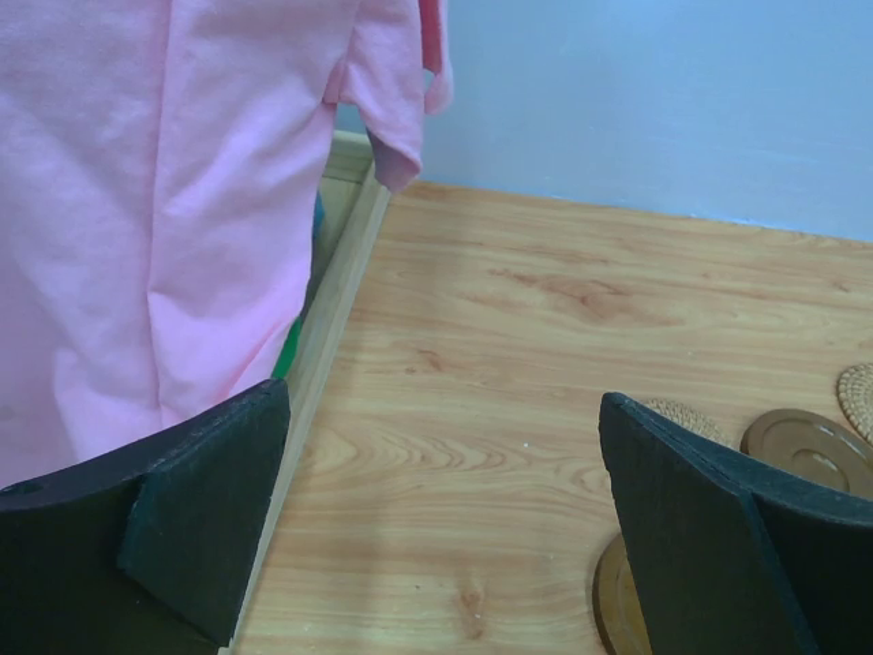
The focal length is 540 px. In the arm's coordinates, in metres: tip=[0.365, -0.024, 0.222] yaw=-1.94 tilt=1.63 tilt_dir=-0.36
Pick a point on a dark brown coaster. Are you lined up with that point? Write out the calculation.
Dark brown coaster: pixel (798, 442)
Where the gripper would land if lowered straight down: (401, 616)
Gap right in the image ≈ 0.290 m
Gap up in the image ≈ 0.130 m
Image right, in the arm's axes = (cos(yaw), sin(yaw)) = (cos(-1.94), sin(-1.94)) = (-0.361, -0.933)
Image up, in the arm's axes = (-sin(yaw), cos(yaw)) = (0.933, -0.361)
Move = gap right * image right + gap up * image up = 0.290 * (-0.361, -0.933) + 0.130 * (0.933, -0.361) = (0.017, -0.318) m
Target = tip + move = (0.365, -0.024) + (0.017, -0.318) = (0.382, -0.342) m
Distance to move = sqrt(0.017^2 + (-0.318)^2) = 0.318 m
Lined up (within 0.02 m)? 0.318 >= 0.02, so no
